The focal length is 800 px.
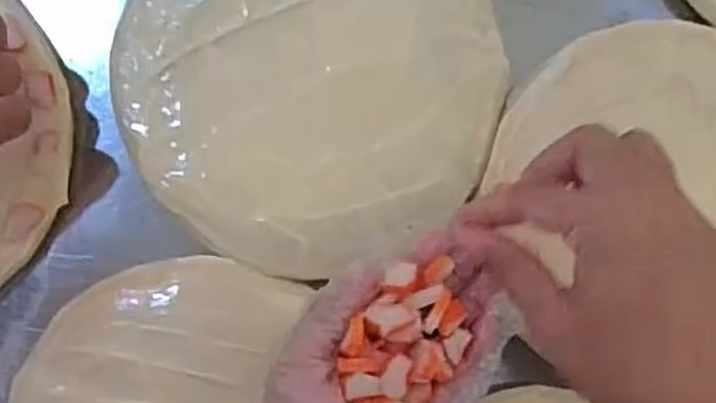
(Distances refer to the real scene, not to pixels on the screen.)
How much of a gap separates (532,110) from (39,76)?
260mm

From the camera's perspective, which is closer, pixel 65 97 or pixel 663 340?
pixel 663 340

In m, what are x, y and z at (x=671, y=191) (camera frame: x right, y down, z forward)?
(0.124, -0.003, 0.322)

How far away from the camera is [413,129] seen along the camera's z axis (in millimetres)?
437

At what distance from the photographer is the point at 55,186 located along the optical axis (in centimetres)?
42.2

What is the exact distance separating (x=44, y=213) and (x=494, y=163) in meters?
0.241

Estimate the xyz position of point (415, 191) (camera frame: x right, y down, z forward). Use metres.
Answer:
(0.031, -0.005, 0.436)

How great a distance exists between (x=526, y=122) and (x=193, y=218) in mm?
187

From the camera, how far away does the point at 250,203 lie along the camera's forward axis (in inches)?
16.82

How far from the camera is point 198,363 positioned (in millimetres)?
421

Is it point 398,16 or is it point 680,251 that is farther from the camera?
point 398,16

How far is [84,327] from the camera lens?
416mm

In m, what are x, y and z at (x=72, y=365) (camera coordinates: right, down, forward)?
(-0.149, 0.086, 0.412)

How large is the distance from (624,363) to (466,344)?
0.092 m

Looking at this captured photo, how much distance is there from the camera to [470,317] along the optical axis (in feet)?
1.247

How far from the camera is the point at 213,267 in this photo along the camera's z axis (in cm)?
42.6

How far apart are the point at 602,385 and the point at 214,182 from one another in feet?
0.732

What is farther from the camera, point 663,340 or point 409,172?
point 409,172

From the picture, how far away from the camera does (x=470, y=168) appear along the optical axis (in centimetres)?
44.1

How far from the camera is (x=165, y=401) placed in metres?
0.417

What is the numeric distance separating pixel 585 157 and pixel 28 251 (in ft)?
0.930
